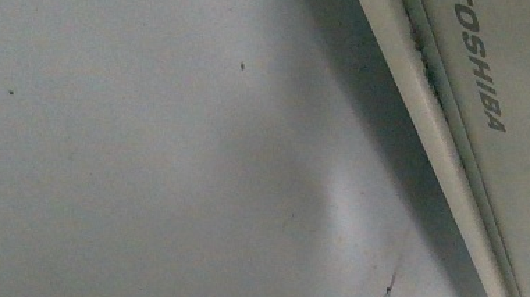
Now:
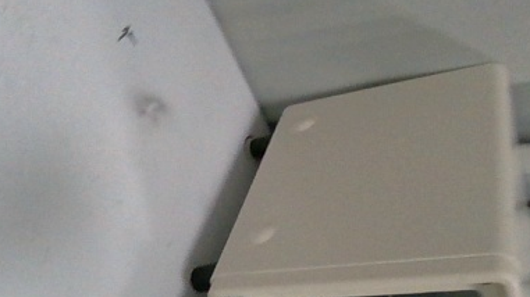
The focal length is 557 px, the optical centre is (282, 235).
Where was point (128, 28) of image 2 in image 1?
out of view
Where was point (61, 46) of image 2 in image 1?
out of view
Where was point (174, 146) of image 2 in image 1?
out of view
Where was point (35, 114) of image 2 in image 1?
out of view
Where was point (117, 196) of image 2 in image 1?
out of view
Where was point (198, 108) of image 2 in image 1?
out of view
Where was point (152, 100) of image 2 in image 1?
out of view
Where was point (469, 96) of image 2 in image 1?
out of view
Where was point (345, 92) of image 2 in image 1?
out of view
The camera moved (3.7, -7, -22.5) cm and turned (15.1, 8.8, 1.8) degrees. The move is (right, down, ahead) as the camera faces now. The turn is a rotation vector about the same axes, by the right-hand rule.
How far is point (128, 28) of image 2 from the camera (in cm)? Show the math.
Match in image 1: out of view, so can't triangulate
Depth by eye: about 34.8 cm
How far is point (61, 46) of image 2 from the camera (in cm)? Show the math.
Match in image 1: out of view, so can't triangulate
Depth by eye: about 30.0 cm
